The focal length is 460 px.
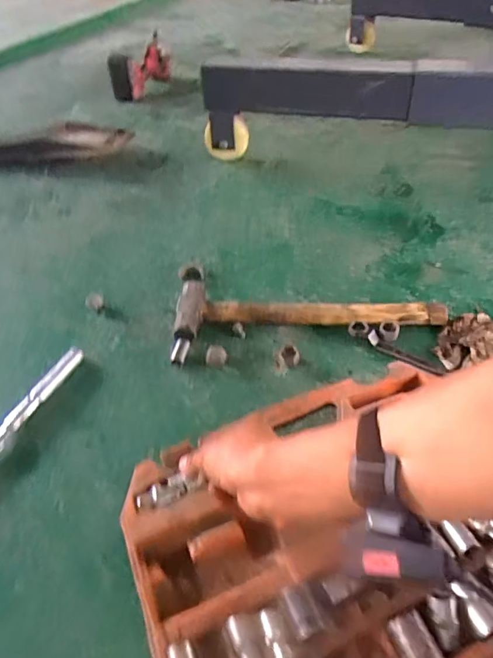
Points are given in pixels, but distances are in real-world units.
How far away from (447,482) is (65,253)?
746mm

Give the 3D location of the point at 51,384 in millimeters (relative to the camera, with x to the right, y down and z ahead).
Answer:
(-264, 74, 622)

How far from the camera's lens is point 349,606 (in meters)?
0.395

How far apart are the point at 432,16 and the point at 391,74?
77.2 cm

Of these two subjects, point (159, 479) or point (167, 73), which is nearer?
point (159, 479)

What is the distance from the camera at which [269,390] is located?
2.027 feet

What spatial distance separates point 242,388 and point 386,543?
0.333m

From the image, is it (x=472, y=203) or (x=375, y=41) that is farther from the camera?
(x=375, y=41)

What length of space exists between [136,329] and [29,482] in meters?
0.263

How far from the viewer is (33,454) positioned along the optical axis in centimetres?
55.7

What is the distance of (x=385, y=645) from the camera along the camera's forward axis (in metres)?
0.388

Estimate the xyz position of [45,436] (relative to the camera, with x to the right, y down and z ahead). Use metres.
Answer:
(-0.250, 0.133, 0.573)

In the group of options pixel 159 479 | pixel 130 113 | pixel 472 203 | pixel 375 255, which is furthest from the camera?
pixel 130 113

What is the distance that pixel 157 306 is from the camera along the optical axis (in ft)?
2.421

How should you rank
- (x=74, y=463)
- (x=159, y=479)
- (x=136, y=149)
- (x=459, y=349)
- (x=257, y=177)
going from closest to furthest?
1. (x=159, y=479)
2. (x=74, y=463)
3. (x=459, y=349)
4. (x=257, y=177)
5. (x=136, y=149)

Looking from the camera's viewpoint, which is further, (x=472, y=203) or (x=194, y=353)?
(x=472, y=203)

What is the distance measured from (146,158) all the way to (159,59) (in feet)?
1.662

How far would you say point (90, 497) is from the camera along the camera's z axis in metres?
0.523

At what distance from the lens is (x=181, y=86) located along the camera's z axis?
1405 millimetres

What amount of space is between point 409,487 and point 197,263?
0.582 meters

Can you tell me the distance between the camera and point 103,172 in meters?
1.034

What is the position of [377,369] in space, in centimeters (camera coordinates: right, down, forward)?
(17.9, 5.6, 63.0)

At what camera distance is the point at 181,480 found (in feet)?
1.559
